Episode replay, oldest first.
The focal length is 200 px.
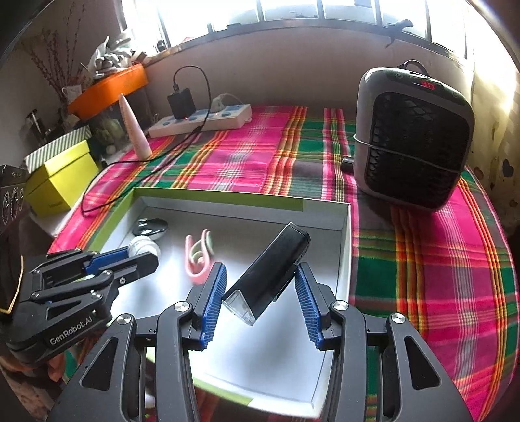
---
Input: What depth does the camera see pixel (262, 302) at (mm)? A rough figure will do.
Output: 102 millimeters
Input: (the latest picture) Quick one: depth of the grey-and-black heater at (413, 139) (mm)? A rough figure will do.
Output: 117 millimeters
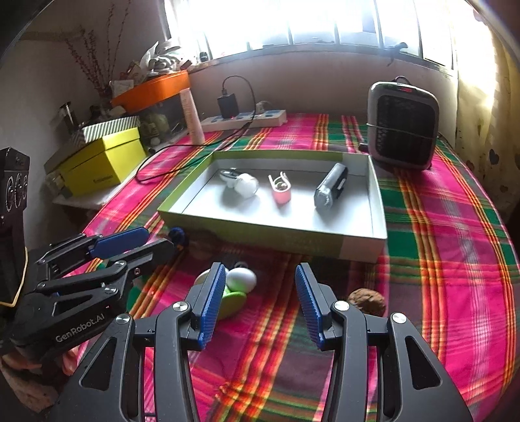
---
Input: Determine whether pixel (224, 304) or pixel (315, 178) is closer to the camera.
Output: pixel (224, 304)
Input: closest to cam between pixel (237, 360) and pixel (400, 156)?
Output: pixel (237, 360)
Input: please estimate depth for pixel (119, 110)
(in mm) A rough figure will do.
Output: 473 millimeters
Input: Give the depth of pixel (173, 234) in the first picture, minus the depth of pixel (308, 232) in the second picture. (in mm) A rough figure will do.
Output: 39 millimeters
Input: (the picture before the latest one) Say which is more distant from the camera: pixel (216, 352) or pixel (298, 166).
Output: pixel (298, 166)
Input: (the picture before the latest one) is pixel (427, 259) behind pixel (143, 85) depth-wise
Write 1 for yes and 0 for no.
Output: 0
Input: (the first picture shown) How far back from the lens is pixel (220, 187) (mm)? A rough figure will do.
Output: 235 millimeters
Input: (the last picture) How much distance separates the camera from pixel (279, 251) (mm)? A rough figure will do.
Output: 191 millimeters
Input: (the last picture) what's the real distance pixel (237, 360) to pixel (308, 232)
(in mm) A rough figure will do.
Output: 116 millimeters
